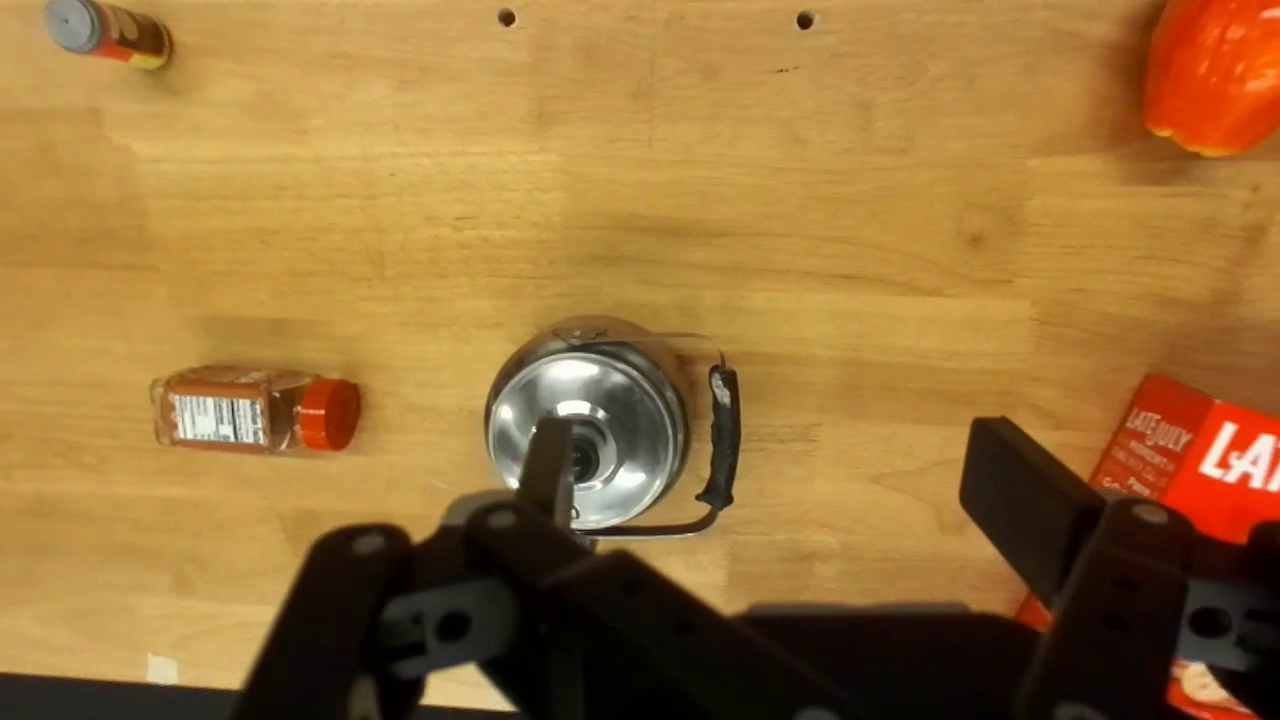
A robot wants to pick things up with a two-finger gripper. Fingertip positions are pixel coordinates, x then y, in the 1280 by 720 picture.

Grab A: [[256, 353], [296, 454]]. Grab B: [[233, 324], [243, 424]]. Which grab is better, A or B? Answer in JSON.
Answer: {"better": "A", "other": "finger_hits_object"}

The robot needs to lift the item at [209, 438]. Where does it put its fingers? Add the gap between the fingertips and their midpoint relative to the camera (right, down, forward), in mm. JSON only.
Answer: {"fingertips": [[240, 464], [275, 340]], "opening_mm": 87, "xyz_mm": [-235, 25, 448]}

